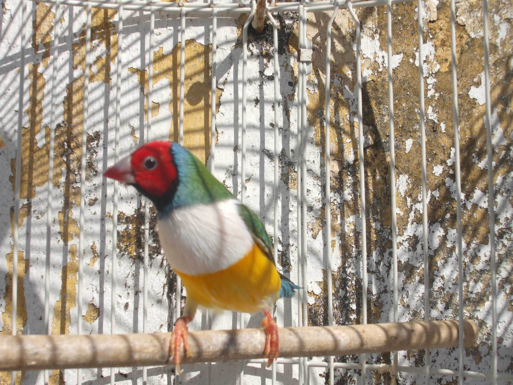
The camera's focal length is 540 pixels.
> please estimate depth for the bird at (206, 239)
Roughly 222 mm
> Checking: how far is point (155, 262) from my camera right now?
Roughly 305 mm
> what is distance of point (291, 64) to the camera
Roughly 321 mm
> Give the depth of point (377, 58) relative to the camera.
Roughly 321 mm
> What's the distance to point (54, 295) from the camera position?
Roughly 297 mm
